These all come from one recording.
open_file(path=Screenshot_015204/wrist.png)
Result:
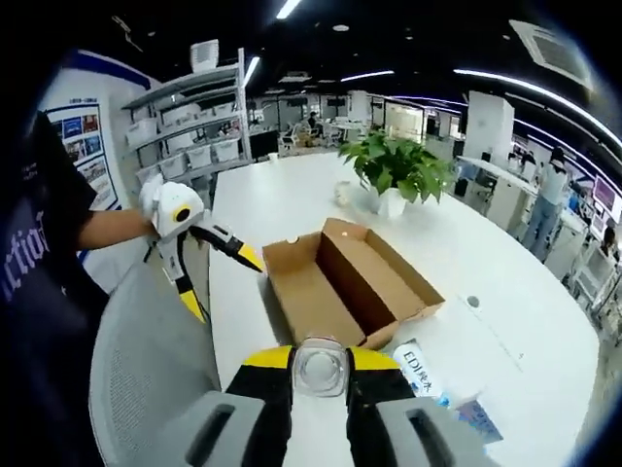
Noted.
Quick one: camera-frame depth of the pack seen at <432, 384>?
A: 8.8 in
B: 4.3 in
A
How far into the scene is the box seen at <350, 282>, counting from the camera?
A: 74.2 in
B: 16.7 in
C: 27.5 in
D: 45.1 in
B
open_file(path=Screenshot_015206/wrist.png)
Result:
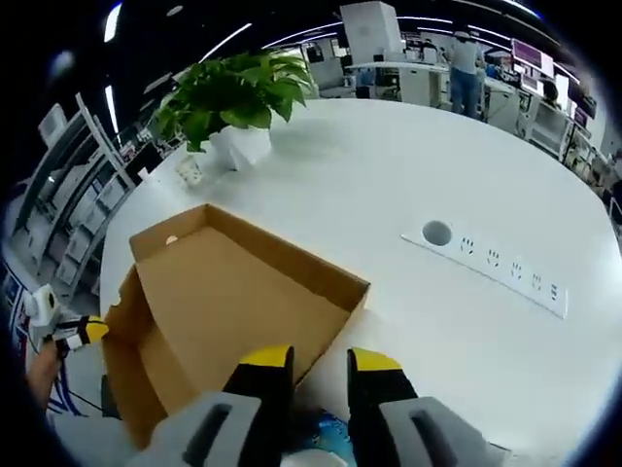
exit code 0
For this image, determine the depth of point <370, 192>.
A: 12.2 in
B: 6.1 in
A
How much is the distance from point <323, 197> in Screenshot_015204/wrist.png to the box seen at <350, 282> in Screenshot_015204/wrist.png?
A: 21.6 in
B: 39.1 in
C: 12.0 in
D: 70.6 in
A
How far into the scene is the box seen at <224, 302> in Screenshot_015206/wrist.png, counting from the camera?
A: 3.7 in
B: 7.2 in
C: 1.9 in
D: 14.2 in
B
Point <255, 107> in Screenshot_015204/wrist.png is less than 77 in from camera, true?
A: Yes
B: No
B
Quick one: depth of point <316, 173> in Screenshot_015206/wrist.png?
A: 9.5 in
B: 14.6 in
B
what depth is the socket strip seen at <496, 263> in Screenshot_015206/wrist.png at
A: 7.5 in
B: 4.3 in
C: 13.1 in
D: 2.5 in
A
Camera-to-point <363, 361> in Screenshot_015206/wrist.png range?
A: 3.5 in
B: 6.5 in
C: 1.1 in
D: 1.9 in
A
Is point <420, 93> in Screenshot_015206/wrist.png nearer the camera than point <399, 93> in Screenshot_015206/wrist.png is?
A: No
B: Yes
B
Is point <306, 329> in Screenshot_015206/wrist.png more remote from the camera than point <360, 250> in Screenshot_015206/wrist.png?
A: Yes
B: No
B
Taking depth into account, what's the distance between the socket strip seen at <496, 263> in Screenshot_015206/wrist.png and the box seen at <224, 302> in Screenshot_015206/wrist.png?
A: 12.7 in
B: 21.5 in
A
